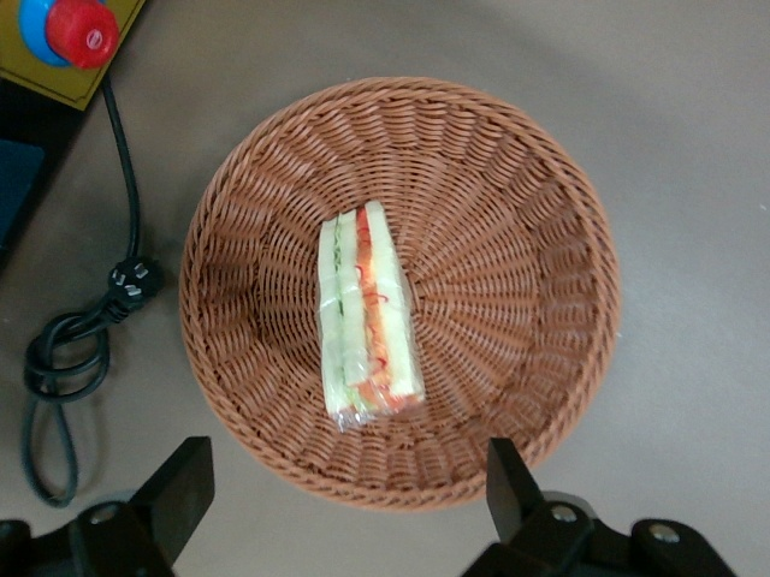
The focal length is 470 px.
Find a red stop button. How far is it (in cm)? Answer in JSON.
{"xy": [72, 24], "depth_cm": 27.6}
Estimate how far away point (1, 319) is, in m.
0.383
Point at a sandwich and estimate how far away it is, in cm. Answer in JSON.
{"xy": [366, 315], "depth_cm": 26.9}
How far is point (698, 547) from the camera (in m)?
0.092
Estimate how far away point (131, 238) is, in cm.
36.4
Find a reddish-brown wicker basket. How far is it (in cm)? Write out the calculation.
Position in the image: (519, 242)
Opposite edges: (181, 293), (619, 293)
Span in pixels = 619 − 181 = 438 px
Actual span ≈ 29.2 cm
Distance from the camera = focal length × actual span ÷ span in pixels = 470 × 29.2 ÷ 438 = 31.3 cm
